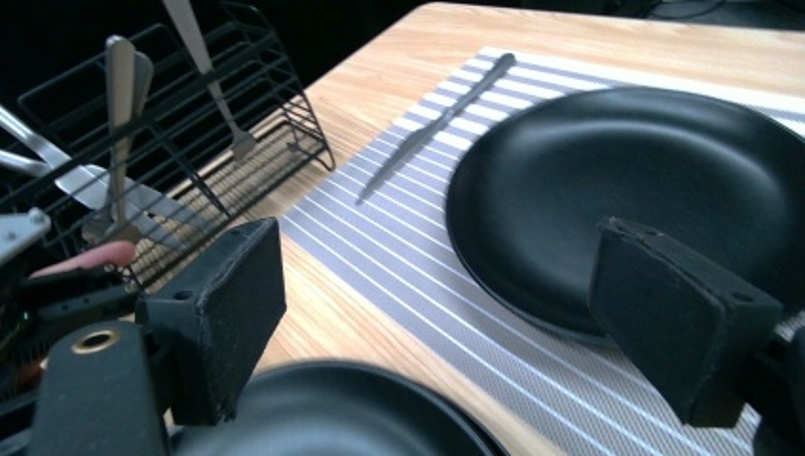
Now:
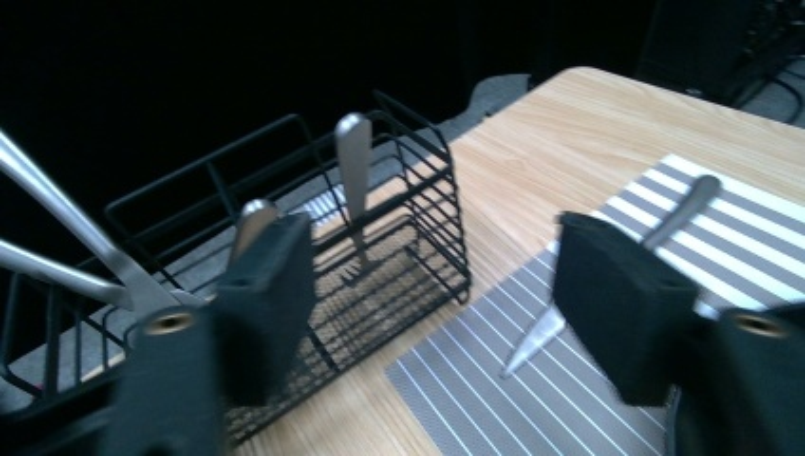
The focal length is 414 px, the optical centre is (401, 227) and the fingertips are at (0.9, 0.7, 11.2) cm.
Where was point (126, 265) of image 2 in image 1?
[44, 146]
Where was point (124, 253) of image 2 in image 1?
[41, 137]
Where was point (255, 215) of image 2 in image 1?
[115, 47]
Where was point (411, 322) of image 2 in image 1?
[280, 180]
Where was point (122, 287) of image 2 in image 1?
[43, 163]
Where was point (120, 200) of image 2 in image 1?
[29, 92]
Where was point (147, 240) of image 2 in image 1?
[59, 129]
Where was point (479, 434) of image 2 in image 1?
[343, 242]
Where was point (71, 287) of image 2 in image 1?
[0, 165]
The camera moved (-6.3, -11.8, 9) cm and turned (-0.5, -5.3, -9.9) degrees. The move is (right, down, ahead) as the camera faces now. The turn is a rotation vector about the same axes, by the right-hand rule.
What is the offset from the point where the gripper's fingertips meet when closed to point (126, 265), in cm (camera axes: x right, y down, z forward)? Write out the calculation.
Match in image 1: (44, 146)
Lens distortion: small
With the camera's turn undone = (44, 146) rotated by (0.5, 5.3, 9.9) degrees = (123, 95)
Disparity in y = 95 - 265 = -170 px
Pixels from centre = 95 - 227 = -132 px
Depth = (focal length * move down - pixels from centre * move ahead) / disparity = (414 * (-11.8) - (-132) * 9) / (-170) = (-4885.2 - (-1188)) / (-170) = -3697.2 / (-170) = 21.7 cm
Right of the camera = (x - centre x) * depth / focal length = (126 - 401) * 21.7 / 414 = -14.4 cm
Down from the camera = (y - centre y) * depth / focal length = (265 - 227) * 21.7 / 414 = 2.0 cm
Offset = (right, down, depth) - fingertips = (-14.4, 2.0, 21.7) - (0.9, 0.7, 11.2) = (-15.3, 1.3, 10.5) cm
Would the fingertips close on that exact spot? no
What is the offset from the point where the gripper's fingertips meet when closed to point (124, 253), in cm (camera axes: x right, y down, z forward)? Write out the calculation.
Match in image 1: (41, 137)
Lens distortion: small
With the camera's turn undone = (41, 137) rotated by (0.5, 5.3, 9.9) degrees = (122, 86)
Disparity in y = 86 - 253 = -167 px
Pixels from centre = 86 - 227 = -141 px
Depth = (focal length * move down - pixels from centre * move ahead) / disparity = (414 * (-11.8) - (-141) * 9) / (-167) = (-4885.2 - (-1269)) / (-167) = -3616.2 / (-167) = 21.7 cm
Right of the camera ≈ -14.7 cm
Down from the camera ≈ 1.4 cm
Offset = (right, down, depth) - fingertips = (-14.7, 1.4, 21.7) - (0.9, 0.7, 11.2) = (-15.6, 0.7, 10.5) cm
Would the fingertips close on that exact spot? no
